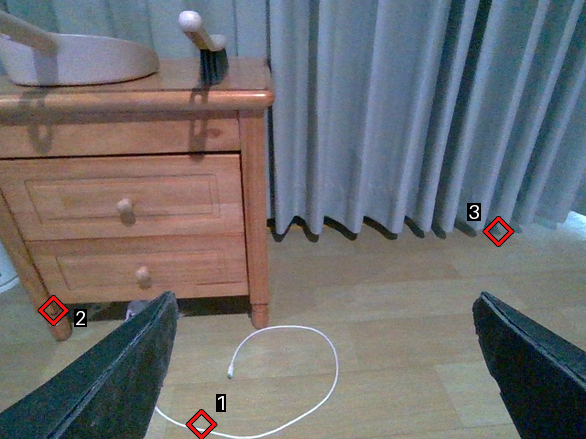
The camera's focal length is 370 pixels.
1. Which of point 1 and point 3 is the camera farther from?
point 3
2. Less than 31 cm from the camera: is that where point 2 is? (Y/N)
N
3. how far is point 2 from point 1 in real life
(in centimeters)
36.4
